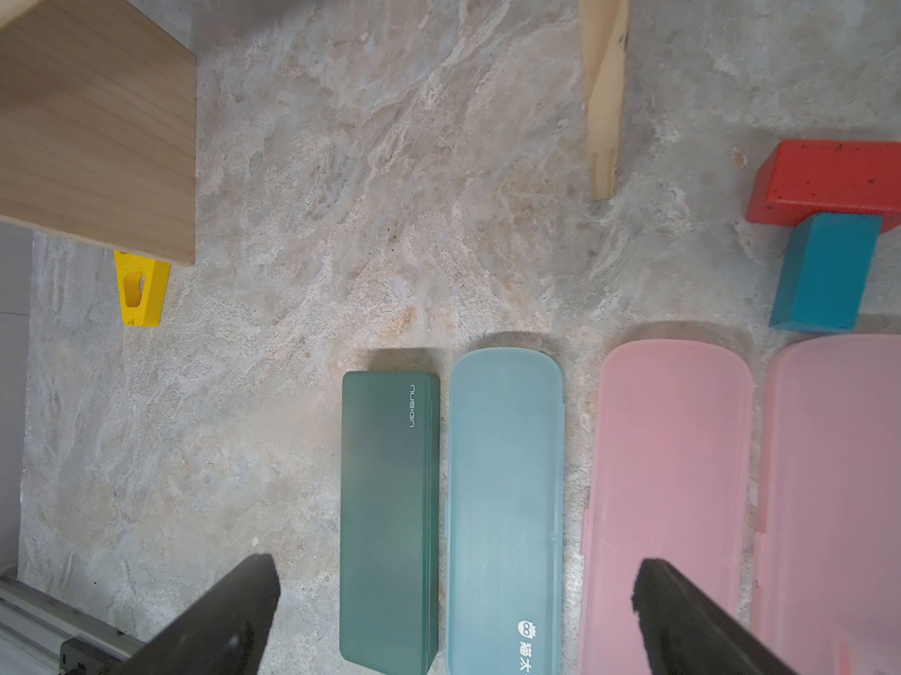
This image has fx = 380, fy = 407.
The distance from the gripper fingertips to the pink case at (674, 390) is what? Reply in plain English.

It's 178 mm.

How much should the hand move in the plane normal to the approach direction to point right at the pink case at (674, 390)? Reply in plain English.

Go 125 mm right and 27 mm down.

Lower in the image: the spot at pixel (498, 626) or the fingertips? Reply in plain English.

The spot at pixel (498, 626) is lower in the image.

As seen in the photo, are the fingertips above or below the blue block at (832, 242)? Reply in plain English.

In the photo, the fingertips are below the blue block at (832, 242).

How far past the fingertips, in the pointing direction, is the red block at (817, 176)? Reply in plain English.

Looks like 133 mm.

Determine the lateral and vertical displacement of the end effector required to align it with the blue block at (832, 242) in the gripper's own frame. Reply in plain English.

176 mm right and 52 mm up.

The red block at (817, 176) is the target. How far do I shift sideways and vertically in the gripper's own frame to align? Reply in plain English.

Go 168 mm right and 78 mm up.

